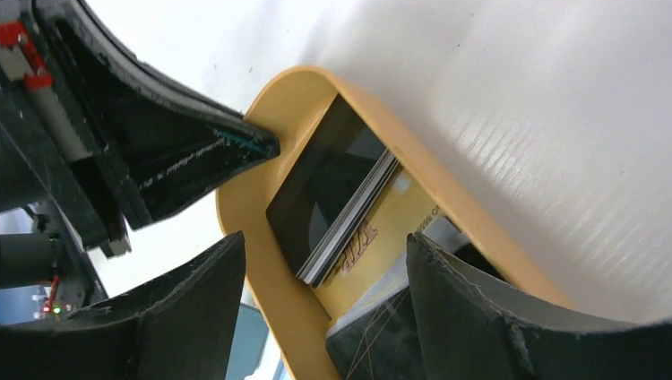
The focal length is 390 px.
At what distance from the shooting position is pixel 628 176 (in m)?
0.138

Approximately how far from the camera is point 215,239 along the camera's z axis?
0.932ft

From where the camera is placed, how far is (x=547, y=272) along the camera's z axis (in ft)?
0.496

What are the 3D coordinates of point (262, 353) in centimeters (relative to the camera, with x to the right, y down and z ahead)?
(-4.5, 10.0, 23.4)

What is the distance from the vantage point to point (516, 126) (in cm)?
16.2

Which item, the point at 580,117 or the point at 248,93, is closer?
the point at 580,117

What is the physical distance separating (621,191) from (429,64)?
0.096m

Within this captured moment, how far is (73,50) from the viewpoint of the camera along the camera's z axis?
13.1cm

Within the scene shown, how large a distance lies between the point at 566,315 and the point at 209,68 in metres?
0.292

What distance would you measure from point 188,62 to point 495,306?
12.25 inches

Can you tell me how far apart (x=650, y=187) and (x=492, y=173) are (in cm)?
5.3

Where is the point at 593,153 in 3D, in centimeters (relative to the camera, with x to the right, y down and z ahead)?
(9.6, -1.3, 14.5)

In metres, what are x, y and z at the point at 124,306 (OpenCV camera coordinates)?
(-0.043, 0.024, 0.078)

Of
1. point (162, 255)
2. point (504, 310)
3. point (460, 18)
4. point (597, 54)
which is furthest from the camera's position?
point (162, 255)

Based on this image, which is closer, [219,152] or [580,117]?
[580,117]

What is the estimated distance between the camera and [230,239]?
0.433ft

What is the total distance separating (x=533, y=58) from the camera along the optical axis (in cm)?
15.9

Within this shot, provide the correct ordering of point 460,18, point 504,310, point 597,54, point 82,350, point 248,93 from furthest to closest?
point 248,93
point 460,18
point 597,54
point 504,310
point 82,350

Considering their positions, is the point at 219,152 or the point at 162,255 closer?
the point at 219,152

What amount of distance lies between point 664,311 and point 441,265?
0.285ft

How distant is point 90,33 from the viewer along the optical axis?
0.130 metres

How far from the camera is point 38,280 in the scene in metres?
0.444

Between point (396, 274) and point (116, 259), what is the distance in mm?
333
